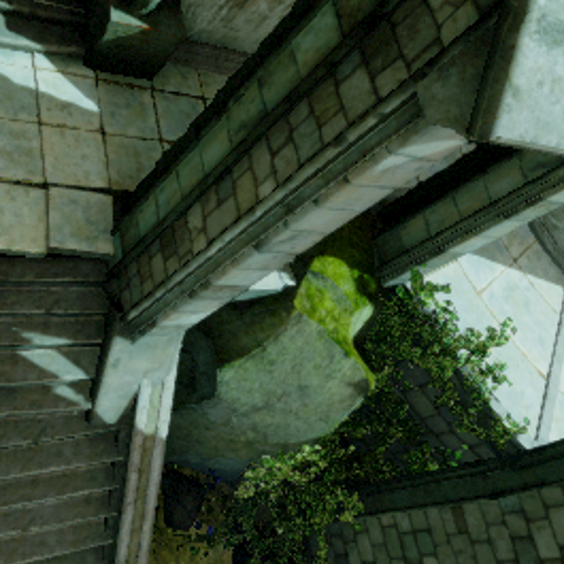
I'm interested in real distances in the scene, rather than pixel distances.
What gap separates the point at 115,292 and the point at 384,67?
4.57 meters

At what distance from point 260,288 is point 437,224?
8.07 ft

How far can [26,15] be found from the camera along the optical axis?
7893mm

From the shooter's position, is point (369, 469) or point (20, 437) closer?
point (20, 437)

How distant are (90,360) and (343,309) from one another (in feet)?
11.4

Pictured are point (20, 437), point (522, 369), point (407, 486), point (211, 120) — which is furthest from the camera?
point (522, 369)

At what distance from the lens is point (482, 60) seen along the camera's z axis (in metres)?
3.79

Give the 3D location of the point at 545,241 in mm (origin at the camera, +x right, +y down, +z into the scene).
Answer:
(4832, -806, 13011)

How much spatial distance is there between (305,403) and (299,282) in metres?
1.83

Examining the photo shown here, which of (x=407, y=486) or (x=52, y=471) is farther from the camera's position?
(x=407, y=486)

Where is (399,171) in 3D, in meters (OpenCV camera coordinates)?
(0.82, -0.81, 4.90)

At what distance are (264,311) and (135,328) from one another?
208 cm

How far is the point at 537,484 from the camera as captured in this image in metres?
8.14

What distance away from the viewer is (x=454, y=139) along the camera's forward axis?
461 centimetres

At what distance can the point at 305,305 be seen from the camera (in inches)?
361

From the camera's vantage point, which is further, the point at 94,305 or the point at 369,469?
the point at 369,469

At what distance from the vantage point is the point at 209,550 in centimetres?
1081

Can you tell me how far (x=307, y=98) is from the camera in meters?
5.02

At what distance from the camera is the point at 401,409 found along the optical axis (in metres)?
11.2

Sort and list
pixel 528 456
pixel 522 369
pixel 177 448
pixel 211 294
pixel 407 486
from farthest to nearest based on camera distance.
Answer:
pixel 522 369
pixel 177 448
pixel 407 486
pixel 528 456
pixel 211 294

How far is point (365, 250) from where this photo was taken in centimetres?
983

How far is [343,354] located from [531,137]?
5.88 metres

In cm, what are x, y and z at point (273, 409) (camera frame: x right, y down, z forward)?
(-16, 179, 996)
